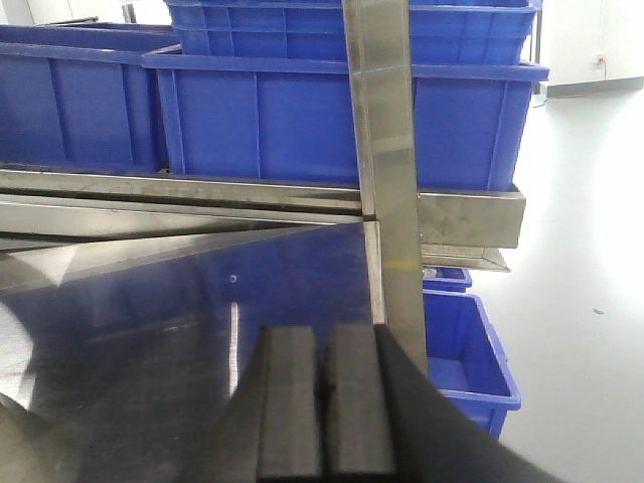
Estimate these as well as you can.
closer: the point at [88, 366] or the point at [426, 86]:
The point at [88, 366]
distant one of the point at [472, 118], the point at [359, 383]:
The point at [472, 118]
the point at [387, 354] vs the point at [112, 418] closest:
The point at [387, 354]
distance from the point at [112, 418] to the point at [387, 354]:
26.5 centimetres
lens-to-point at [333, 384] distance:
9.4 centimetres
range the point at [88, 366] to the point at [472, 118]:
45.7 centimetres
